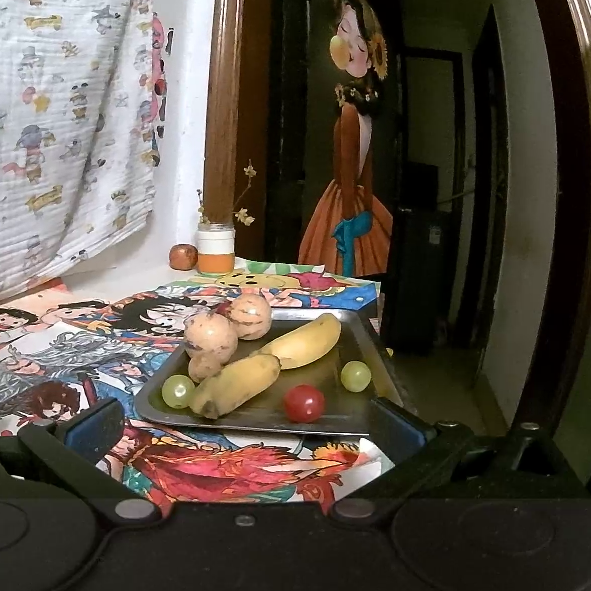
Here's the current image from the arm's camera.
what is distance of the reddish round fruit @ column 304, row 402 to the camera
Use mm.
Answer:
Its depth is about 252 millimetres.
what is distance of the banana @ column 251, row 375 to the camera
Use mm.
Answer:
Its depth is about 290 millimetres.
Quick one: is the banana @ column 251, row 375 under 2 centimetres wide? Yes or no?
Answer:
no
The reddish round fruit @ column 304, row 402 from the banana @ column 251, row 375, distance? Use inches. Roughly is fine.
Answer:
The distance is about 2 inches.
